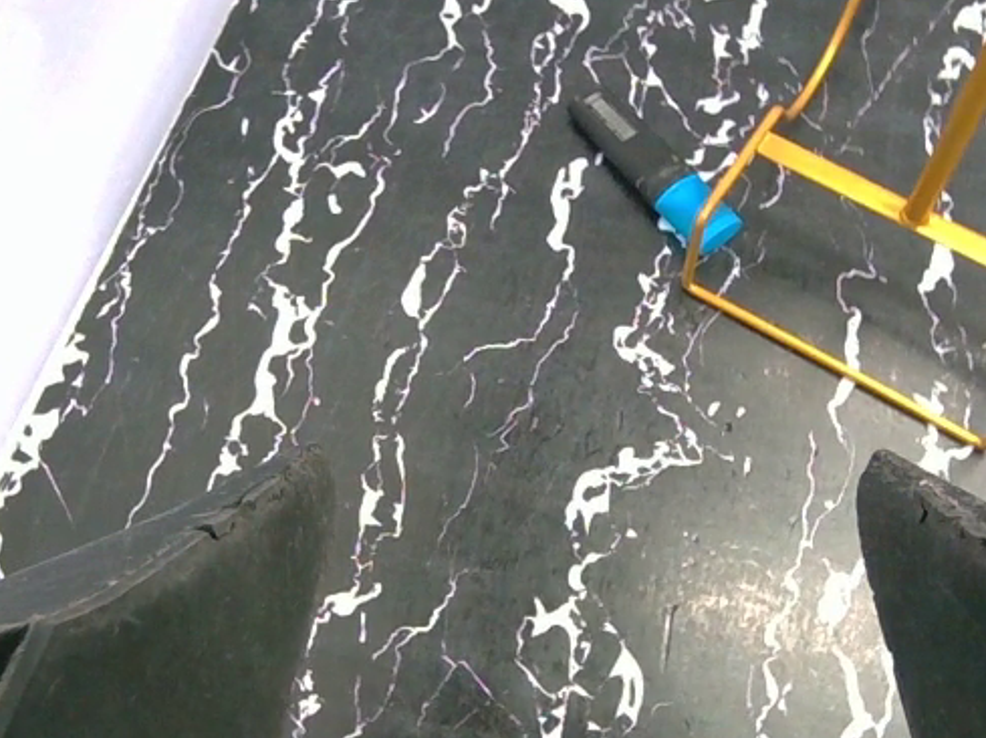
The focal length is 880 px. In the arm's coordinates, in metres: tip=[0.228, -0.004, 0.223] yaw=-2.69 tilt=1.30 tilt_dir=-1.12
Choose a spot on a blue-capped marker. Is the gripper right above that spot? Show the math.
Blue-capped marker: pixel (668, 184)
Spot straight below the gripper: (601, 632)
Offset right in the picture ≈ 0.031 m
Offset up in the picture ≈ 0.197 m
Picture right, in the arm's axes = (cos(yaw), sin(yaw)) = (cos(-2.69), sin(-2.69)) = (-0.900, -0.436)
Picture up, in the arm's axes = (-sin(yaw), cos(yaw)) = (0.436, -0.900)
Move = offset right · picture right + offset up · picture up = 0.031 · (-0.900, -0.436) + 0.197 · (0.436, -0.900) = (0.058, -0.191) m
Target = tip + move = (0.228, -0.004) + (0.058, -0.191) = (0.286, -0.195) m
Distance to move = √(0.058² + (-0.191)²) = 0.200 m
Lined up (within 0.02 m)? 0.200 ≥ 0.02, so no
